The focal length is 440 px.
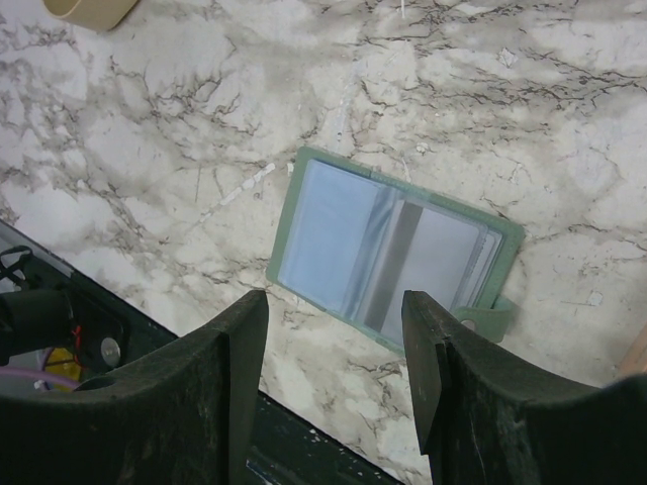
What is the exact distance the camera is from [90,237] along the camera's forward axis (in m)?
0.467

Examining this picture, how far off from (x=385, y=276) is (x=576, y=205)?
0.118 metres

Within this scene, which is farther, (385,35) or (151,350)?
(151,350)

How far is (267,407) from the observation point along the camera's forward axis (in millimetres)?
352

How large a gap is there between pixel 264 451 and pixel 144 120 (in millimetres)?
307

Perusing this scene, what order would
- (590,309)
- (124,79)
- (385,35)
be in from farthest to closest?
(124,79) → (385,35) → (590,309)

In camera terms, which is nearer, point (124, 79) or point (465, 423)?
point (465, 423)

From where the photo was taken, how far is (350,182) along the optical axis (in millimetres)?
283

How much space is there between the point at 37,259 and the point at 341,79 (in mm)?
423

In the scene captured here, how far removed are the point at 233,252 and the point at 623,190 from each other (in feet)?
0.895

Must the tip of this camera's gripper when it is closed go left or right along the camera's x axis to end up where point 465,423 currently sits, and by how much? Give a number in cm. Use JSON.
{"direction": "right", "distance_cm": 1.9}

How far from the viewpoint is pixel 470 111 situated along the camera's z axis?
25.2 cm

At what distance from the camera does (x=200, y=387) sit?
0.274ft

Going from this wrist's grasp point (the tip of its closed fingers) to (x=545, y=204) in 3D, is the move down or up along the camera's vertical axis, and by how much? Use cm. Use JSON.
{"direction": "up", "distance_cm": 4.0}

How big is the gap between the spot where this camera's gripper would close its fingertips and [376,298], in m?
0.139

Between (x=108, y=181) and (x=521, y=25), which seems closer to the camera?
(x=521, y=25)

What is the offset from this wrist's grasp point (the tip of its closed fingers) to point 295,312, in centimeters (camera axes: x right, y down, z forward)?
(-2.5, 3.3, 18.1)

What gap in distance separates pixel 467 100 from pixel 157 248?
0.298 meters

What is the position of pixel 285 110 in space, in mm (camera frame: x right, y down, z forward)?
(-27, -97, 324)

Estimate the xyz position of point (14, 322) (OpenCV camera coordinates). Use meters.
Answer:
(-0.289, 0.075, 0.429)

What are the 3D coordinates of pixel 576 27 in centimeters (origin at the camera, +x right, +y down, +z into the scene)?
(13.3, -11.3, 22.0)

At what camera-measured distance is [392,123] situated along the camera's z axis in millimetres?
279

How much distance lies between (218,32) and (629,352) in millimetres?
357

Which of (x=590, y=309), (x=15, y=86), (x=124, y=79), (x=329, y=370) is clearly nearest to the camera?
(x=590, y=309)

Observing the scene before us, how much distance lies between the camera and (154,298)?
16.48 inches

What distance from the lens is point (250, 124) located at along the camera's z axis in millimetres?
343

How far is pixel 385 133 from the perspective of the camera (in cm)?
28.2
